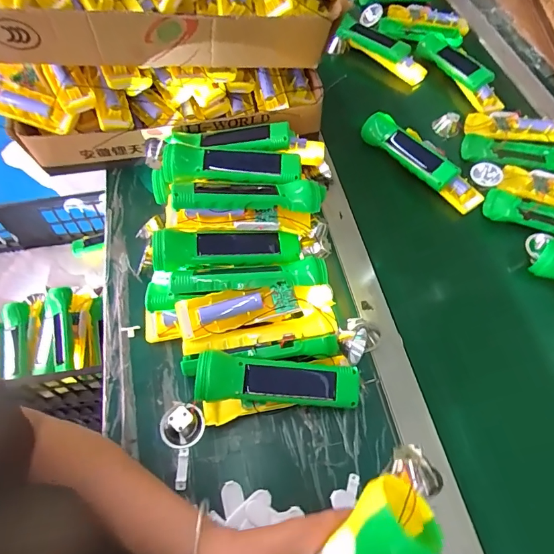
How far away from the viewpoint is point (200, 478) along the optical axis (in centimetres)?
38.0

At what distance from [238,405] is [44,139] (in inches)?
15.96

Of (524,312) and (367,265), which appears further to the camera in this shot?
(524,312)

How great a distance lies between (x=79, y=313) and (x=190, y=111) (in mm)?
405

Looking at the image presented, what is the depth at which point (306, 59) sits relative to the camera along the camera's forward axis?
0.523m

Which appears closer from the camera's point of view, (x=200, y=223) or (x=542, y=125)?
(x=200, y=223)

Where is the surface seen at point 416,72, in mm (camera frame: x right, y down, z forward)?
(255, -373, 699)

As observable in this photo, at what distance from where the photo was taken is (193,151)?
1.516 ft

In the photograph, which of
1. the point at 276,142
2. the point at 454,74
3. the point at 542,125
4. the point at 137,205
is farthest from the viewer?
the point at 454,74

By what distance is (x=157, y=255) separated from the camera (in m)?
0.414

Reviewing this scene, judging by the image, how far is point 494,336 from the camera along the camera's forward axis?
0.624 meters

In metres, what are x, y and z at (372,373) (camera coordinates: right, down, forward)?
(0.109, 0.109, 0.435)

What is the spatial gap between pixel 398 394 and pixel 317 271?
6.42 inches

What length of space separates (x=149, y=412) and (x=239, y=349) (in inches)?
4.60

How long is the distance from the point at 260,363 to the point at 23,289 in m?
0.661

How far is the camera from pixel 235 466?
385mm

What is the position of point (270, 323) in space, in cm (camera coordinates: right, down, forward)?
(-0.7, 5.2, 42.6)

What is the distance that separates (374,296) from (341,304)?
0.045 metres

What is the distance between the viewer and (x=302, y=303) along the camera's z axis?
40.8 centimetres

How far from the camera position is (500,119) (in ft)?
2.067

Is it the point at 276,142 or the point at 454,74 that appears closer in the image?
the point at 276,142

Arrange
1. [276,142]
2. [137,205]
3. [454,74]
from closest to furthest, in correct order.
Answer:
[276,142] < [137,205] < [454,74]

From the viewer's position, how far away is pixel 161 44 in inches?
17.36
